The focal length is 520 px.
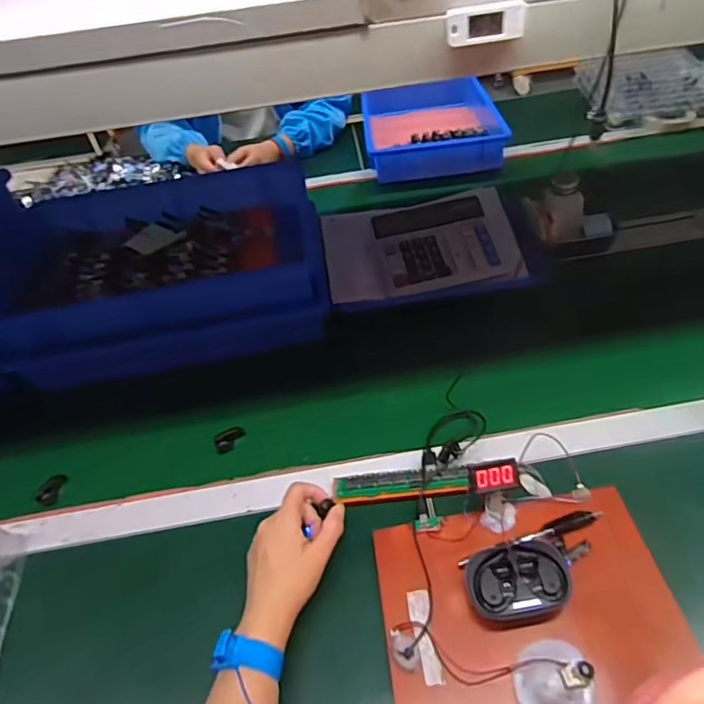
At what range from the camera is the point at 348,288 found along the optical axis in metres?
0.800

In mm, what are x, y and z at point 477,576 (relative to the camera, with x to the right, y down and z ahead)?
(110, 193, 459)

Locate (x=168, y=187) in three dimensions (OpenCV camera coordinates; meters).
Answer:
(-0.331, -0.300, 0.951)

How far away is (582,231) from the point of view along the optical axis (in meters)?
0.769

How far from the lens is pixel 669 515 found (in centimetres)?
51.8

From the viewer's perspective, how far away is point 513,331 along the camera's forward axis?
103.7 cm

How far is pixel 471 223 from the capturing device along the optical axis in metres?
0.808

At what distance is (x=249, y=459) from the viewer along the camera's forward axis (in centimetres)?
95.8

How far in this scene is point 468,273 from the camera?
768mm

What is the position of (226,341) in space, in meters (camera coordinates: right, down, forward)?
(-0.196, -0.020, 0.839)

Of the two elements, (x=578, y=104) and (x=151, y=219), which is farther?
(x=578, y=104)

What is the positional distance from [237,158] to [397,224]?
0.482 meters

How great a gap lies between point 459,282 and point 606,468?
332 mm

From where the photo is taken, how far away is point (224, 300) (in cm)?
78.8

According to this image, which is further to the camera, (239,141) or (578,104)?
(239,141)

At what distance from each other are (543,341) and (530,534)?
60.3cm

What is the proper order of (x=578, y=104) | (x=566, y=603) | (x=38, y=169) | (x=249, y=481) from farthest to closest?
(x=38, y=169), (x=578, y=104), (x=249, y=481), (x=566, y=603)

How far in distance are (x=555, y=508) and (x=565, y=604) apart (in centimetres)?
9.1

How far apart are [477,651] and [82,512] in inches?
17.65

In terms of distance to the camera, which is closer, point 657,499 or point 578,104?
point 657,499

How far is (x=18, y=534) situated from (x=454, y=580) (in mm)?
463

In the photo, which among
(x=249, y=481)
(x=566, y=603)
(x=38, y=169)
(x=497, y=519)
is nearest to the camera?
(x=566, y=603)

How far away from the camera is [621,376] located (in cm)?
95.5
